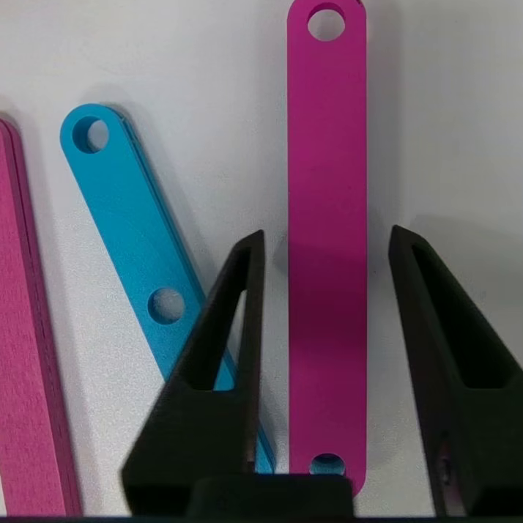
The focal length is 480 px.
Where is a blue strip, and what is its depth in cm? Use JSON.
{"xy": [109, 170], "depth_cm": 12.9}
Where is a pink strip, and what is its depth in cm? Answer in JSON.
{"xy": [327, 137], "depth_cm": 11.8}
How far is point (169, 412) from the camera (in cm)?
7.8
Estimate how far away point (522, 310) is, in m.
0.13
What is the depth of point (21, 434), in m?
0.13
